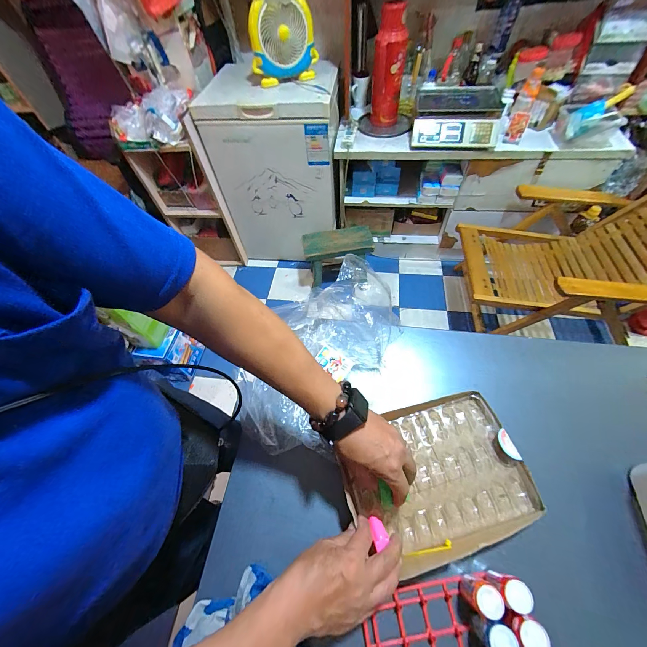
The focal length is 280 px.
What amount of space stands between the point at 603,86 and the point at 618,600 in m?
1.619

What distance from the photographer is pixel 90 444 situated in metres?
0.227

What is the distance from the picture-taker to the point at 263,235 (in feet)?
5.186

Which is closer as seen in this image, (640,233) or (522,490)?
(522,490)

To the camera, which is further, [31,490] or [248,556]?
[248,556]

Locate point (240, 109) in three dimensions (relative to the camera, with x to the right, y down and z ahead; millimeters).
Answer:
(-319, -823, 1084)

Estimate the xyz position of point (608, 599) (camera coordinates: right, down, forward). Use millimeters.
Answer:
(406, 393, 401)

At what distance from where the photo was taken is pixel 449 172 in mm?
1319

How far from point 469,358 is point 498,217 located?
1.169 metres

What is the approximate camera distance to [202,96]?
1301 mm

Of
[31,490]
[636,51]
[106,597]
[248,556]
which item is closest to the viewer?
[31,490]

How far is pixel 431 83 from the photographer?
3.966 ft

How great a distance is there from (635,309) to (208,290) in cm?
146.3

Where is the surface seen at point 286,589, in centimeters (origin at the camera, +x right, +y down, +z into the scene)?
(-3.8, 27.2, 28.9)

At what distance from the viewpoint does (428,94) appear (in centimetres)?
126.0

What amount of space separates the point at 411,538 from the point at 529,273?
5.205ft

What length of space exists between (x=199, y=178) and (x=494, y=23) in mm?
1378

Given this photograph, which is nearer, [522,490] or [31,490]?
[31,490]

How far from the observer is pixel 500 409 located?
51.5cm

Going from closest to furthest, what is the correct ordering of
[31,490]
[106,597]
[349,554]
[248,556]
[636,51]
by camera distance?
[31,490]
[106,597]
[349,554]
[248,556]
[636,51]

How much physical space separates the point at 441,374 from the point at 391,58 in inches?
52.41

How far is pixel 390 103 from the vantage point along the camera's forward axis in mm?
1242

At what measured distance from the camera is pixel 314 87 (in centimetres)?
108.3
